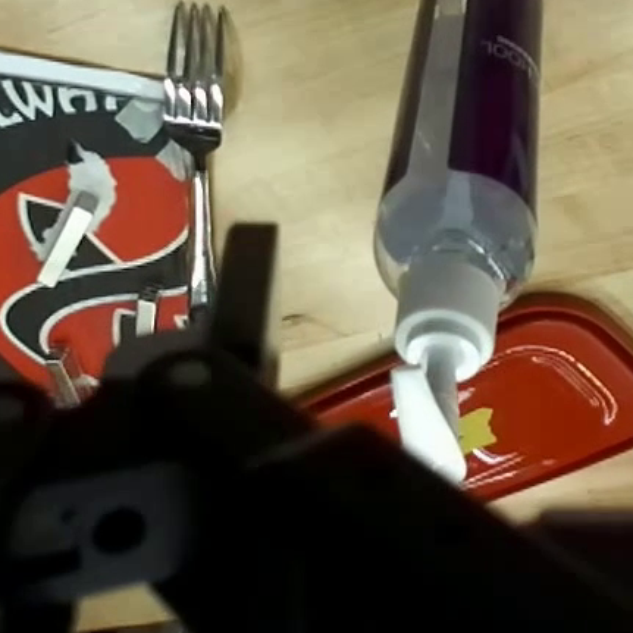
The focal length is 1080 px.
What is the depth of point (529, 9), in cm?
38.4
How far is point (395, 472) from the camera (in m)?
0.09
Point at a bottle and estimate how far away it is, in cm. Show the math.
Pixel: (457, 222)
Endpoints: (379, 209), (534, 220)
Apparent span = sqrt((534 - 379)^2 + (220 - 209)^2) = 155 px
True span ≈ 4.4 cm
Distance = focal length * true span / apparent span = 1080 * 4.4 / 155 = 30.7 cm
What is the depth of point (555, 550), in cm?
8.2
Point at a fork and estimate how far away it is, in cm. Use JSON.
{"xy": [196, 41], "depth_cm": 44.4}
